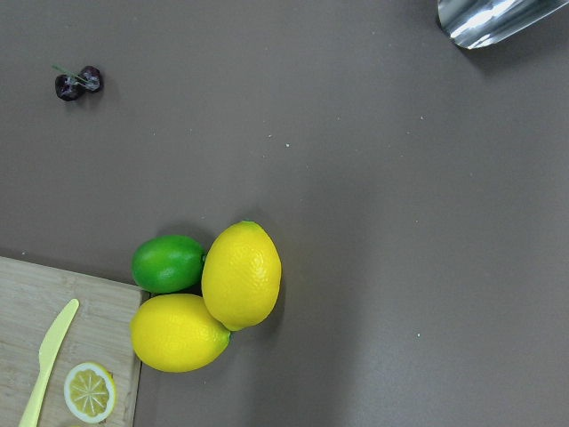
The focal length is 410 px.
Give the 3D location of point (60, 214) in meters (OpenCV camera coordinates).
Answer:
(-0.246, 0.003, 0.448)

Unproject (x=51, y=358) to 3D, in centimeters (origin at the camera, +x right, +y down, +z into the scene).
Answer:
(-24.0, 15.0, 41.9)

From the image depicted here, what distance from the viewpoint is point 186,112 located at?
40.9 cm

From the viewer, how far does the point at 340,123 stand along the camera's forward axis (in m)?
0.37

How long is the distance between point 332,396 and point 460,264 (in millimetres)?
159

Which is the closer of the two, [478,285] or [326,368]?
[478,285]

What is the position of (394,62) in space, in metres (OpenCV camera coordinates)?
(0.094, -0.129, 0.356)

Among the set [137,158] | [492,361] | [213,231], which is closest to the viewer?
[492,361]

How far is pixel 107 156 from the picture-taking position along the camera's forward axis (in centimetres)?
43.3

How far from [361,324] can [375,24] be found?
262 mm

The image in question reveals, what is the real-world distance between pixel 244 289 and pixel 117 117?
23.9 cm

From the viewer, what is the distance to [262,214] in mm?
384

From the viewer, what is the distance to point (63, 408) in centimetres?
41.8

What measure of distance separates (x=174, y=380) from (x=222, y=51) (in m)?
0.33

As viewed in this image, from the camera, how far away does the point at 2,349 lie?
441 millimetres

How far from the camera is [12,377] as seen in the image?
0.44 meters

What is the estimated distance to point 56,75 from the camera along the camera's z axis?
1.490 ft

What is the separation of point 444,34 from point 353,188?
0.15 m

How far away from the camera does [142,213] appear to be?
419 mm

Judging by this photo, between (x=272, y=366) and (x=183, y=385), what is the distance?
9.5 centimetres

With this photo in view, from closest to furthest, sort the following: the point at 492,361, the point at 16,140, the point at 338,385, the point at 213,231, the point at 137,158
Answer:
the point at 492,361
the point at 338,385
the point at 213,231
the point at 137,158
the point at 16,140

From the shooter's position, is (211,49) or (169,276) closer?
(169,276)

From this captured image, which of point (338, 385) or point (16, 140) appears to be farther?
point (16, 140)
